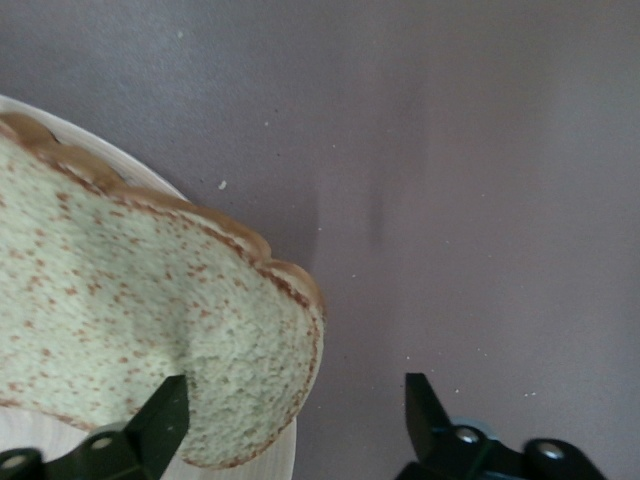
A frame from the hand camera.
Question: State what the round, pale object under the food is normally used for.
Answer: Holding or serving food

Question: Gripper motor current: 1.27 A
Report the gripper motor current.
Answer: 1.27 A

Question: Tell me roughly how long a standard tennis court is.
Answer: A standard tennis court is about 23.77 metres (78 feet) long.

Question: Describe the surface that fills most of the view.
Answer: A smooth grey surface with scattered crumbs

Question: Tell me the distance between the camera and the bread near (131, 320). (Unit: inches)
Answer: 5.6 inches

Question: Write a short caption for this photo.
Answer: Sliced bread beside a robot gripper

